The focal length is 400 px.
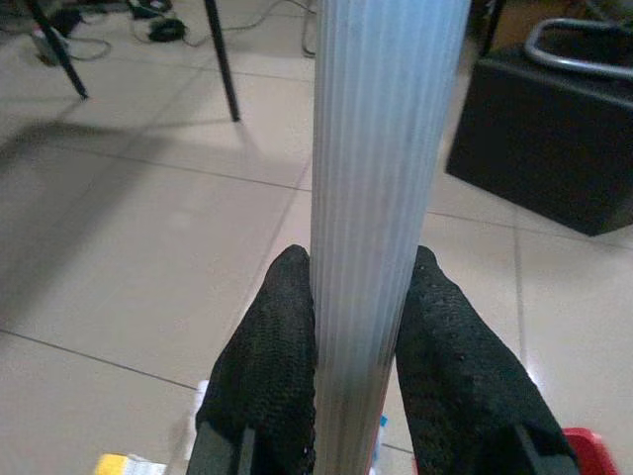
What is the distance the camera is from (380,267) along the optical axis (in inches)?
2.66

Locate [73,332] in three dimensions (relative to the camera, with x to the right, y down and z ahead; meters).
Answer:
(-0.499, 0.190, 0.803)

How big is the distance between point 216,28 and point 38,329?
810 mm

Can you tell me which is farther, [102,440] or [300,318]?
[102,440]

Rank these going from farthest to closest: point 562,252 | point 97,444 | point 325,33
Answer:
point 562,252, point 97,444, point 325,33

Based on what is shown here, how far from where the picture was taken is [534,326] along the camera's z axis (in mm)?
803

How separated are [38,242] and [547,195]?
1201 mm

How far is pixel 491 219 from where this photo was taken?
3.195 ft

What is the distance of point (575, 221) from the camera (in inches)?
36.94

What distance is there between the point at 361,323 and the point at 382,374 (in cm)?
2.1

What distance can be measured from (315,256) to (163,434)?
73.9 centimetres

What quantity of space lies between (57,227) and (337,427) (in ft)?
3.548

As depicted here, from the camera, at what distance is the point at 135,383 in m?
0.737

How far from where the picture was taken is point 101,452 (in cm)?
66.1

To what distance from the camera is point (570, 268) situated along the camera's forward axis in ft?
2.896

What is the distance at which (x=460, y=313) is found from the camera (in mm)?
68

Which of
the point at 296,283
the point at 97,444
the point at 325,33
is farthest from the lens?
the point at 97,444

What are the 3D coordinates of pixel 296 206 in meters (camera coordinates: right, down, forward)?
(-0.063, -0.078, 1.010)

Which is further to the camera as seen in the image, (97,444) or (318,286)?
(97,444)

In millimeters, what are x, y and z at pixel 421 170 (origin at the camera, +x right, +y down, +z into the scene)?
(16, -11, 63)

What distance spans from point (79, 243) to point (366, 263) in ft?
3.404

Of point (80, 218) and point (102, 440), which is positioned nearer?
point (102, 440)

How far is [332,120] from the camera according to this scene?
61 millimetres
